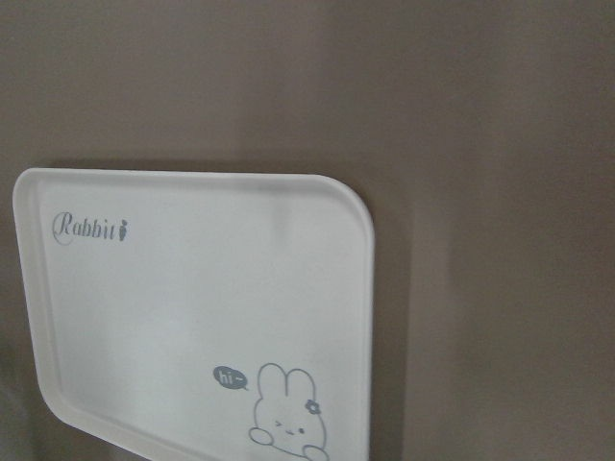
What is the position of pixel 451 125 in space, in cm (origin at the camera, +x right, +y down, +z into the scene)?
(6.8, -5.0, 21.3)

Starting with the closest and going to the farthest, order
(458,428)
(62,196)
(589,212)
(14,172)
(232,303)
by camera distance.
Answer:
(589,212)
(458,428)
(232,303)
(62,196)
(14,172)

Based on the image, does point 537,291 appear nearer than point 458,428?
Yes

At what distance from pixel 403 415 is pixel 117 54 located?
0.293 metres

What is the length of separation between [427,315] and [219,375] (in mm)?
155

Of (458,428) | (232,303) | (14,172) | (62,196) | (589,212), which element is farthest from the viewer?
(14,172)

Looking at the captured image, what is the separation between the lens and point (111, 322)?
35.1 centimetres

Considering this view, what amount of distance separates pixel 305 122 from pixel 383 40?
0.058m

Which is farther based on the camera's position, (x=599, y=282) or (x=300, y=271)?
(x=300, y=271)

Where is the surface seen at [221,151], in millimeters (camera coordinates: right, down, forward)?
(-54, -48, 275)

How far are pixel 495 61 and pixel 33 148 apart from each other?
0.345 m

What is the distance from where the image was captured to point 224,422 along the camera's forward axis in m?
0.314

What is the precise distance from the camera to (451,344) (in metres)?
0.232

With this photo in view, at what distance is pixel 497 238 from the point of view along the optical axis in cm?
21.2

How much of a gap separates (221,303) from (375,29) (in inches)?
7.50

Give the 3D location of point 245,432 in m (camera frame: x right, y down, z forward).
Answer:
(-0.044, 0.141, 0.307)

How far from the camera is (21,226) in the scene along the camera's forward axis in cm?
36.6

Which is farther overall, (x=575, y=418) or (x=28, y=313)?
(x=28, y=313)

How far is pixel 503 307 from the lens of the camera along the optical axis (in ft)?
0.712

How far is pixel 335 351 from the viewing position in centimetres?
26.2

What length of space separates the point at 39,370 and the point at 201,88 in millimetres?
301

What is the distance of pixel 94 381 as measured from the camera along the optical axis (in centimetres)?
37.6

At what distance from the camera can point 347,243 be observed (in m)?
0.247
